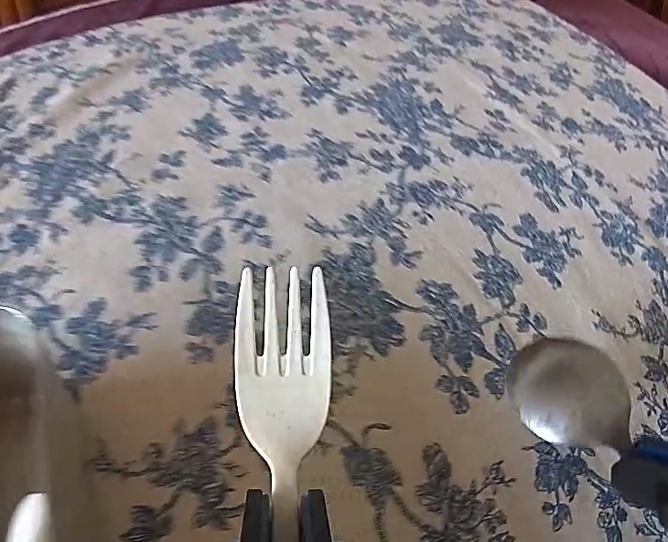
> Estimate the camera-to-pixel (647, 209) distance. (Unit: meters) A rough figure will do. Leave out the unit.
0.33
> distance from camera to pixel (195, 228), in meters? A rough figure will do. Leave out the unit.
0.29
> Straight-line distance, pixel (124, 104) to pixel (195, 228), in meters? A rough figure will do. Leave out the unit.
0.17
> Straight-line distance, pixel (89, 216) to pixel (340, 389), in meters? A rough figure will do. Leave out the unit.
0.18
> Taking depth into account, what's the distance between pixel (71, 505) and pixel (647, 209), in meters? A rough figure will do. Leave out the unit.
0.36
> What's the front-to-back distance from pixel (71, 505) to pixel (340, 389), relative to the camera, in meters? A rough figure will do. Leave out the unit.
0.07
